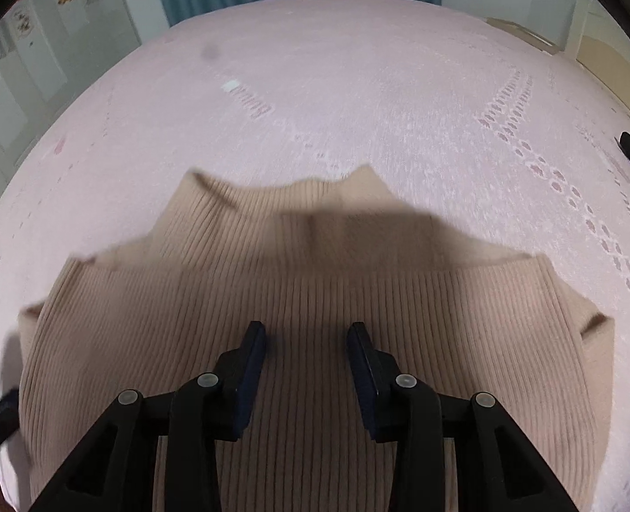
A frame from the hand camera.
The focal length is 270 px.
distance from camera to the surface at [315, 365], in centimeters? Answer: 10.9 cm
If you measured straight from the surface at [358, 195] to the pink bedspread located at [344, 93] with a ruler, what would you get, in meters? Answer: 0.156 m
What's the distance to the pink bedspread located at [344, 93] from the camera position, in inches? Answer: 9.4 in
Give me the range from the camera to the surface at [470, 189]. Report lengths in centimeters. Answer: 16.8 cm
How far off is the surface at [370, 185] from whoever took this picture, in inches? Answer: 6.2 in
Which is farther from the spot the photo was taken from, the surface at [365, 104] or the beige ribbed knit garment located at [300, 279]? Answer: The surface at [365, 104]
